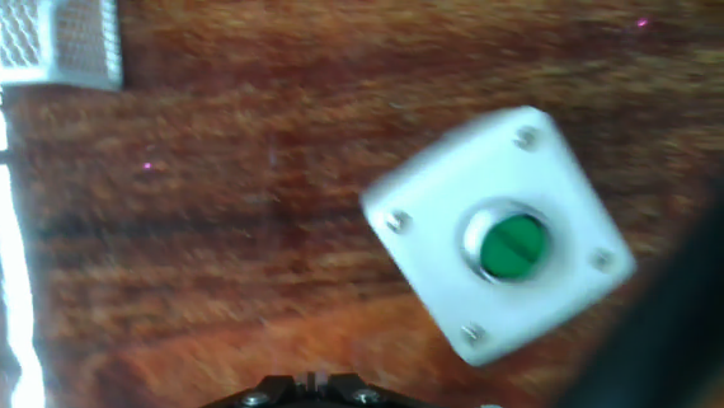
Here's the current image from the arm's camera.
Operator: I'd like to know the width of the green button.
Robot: 2 cm
